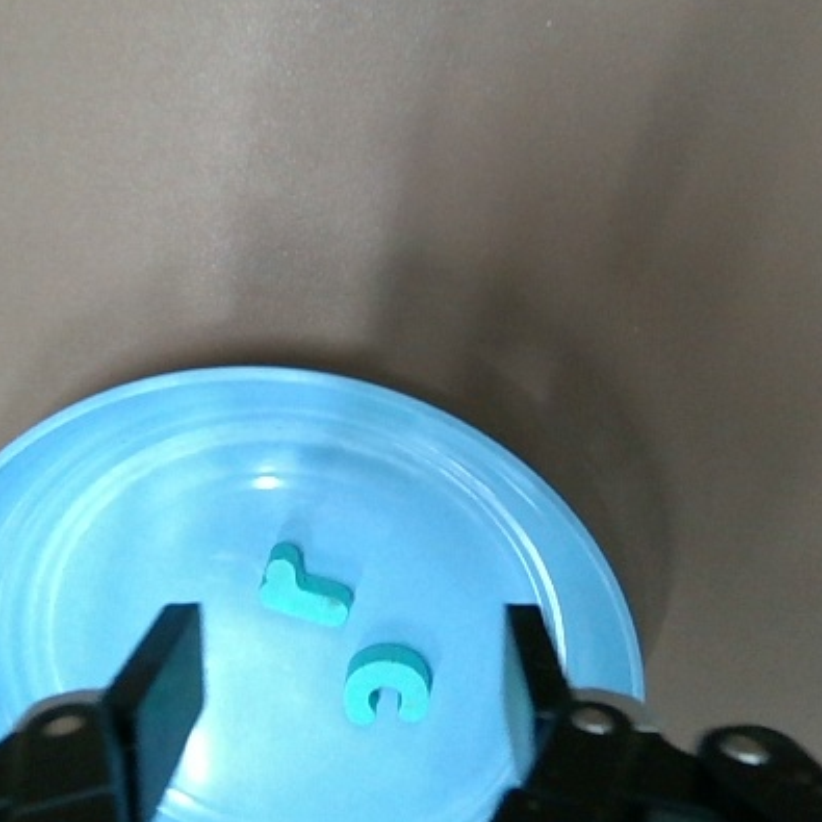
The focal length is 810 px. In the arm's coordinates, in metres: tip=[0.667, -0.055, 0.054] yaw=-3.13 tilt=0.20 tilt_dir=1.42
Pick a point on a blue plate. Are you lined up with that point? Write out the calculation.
Blue plate: at (350, 535)
Going straight down, the gripper lands at: (368, 515)
Offset right in the picture ≈ -0.005 m
Offset up in the picture ≈ -0.006 m
Picture right, in the arm's axes = (cos(yaw), sin(yaw)) = (cos(-3.13), sin(-3.13)) = (-1.000, -0.012)
Picture up, in the arm's axes = (-sin(yaw), cos(yaw)) = (0.012, -1.000)
Move = offset right * picture right + offset up * picture up = -0.005 * (-1.000, -0.012) + (-0.006) * (0.012, -1.000) = (0.005, 0.006) m
New position = tip + move = (0.667, -0.055) + (0.005, 0.006) = (0.672, -0.049) m
Length of the move = sqrt(0.005^2 + 0.006^2) = 0.008 m
Lined up (within 0.02 m)? 0.008 < 0.02, so yes
